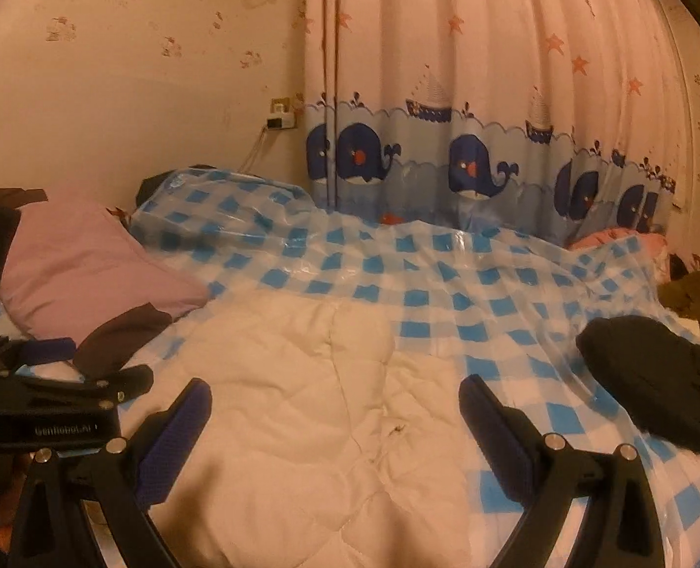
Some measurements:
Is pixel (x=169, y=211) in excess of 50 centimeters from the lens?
Yes
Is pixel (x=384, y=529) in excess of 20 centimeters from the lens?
No
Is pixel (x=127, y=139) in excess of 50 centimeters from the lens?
Yes
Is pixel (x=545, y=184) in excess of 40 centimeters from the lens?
Yes
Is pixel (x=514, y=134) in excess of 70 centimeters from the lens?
Yes
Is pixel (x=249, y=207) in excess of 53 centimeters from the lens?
Yes
